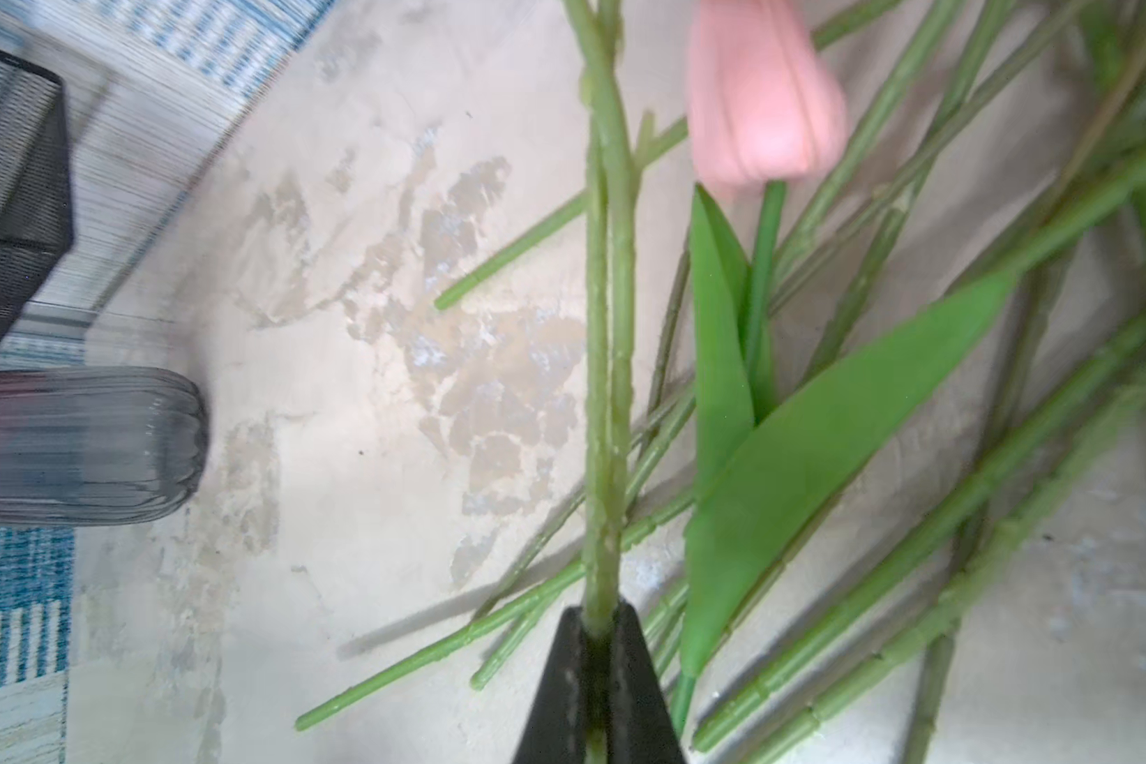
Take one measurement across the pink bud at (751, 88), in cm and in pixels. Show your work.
True size ≈ 3.1 cm
Edges: (686, 98), (835, 77)
Apparent size = sqrt((835 - 686)^2 + (98 - 77)^2) = 150 px
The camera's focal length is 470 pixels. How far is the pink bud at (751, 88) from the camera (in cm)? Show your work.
Distance = focal length * true size / apparent size = 470 * 3.1 / 150 = 9.7 cm
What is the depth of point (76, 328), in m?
0.578
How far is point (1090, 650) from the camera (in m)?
0.099
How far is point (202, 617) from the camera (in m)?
0.317
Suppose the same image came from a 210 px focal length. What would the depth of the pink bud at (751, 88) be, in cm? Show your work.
Distance = focal length * true size / apparent size = 210 * 3.1 / 150 = 4.3 cm
